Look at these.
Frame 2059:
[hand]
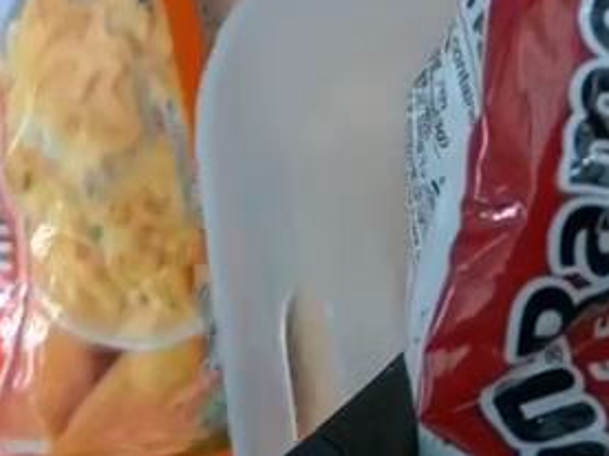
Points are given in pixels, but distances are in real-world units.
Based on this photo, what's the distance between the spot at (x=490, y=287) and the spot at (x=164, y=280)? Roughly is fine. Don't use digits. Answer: eleven centimetres
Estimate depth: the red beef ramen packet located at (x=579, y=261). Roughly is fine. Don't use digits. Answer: six centimetres
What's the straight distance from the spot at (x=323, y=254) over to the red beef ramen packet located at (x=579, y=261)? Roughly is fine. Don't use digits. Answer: eleven centimetres
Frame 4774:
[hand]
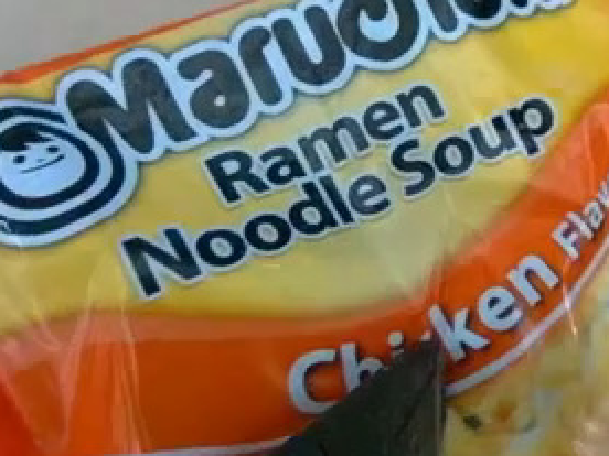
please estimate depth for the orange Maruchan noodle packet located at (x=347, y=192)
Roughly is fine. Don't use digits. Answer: ten centimetres
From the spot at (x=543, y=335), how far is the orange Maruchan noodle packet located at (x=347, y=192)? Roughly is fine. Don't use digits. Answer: four centimetres
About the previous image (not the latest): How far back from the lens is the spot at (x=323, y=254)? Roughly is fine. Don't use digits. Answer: seventeen centimetres
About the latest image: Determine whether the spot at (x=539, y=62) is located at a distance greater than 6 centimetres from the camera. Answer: yes
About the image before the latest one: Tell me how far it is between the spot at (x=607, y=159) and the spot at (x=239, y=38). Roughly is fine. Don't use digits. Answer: thirteen centimetres
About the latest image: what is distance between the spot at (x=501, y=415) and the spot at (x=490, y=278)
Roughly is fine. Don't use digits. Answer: two centimetres
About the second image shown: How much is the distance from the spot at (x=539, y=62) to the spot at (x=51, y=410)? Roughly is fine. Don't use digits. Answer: nine centimetres
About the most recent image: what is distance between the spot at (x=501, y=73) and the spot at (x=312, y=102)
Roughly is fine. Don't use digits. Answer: three centimetres
